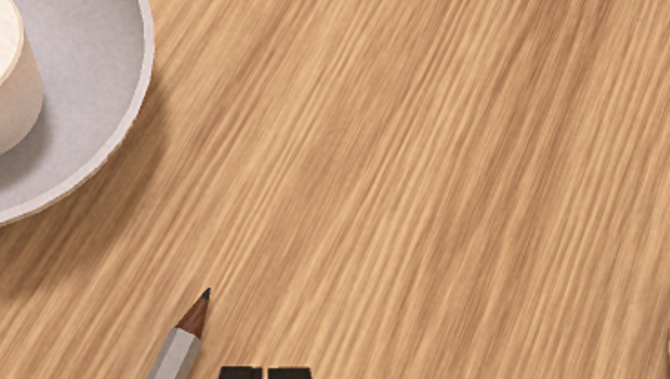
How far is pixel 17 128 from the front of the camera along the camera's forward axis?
265 millimetres

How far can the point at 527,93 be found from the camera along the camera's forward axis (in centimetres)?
31.3

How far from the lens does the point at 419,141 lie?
30.0cm

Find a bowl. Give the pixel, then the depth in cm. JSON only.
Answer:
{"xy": [59, 10], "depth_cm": 29.0}

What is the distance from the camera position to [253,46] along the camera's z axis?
0.304 metres

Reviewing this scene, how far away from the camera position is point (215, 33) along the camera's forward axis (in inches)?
11.94

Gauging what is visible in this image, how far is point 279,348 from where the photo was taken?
0.268 meters
